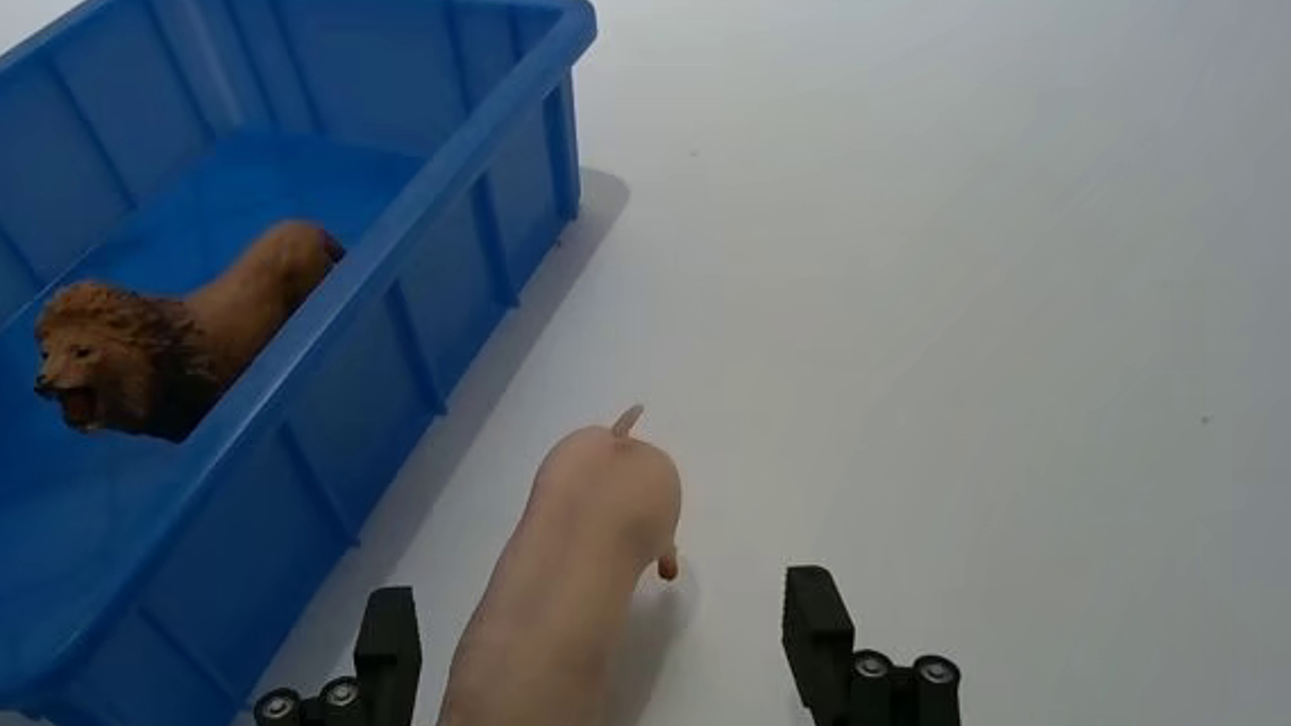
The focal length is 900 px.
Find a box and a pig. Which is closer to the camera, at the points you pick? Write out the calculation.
Box: at (536, 14), depth ≈ 28.0 cm
Pig: at (552, 613), depth ≈ 17.5 cm
Compare the depths: 17.5 < 28.0
Answer: pig
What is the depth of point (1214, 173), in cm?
30.0
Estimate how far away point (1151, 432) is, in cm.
23.9
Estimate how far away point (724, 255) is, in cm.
30.2
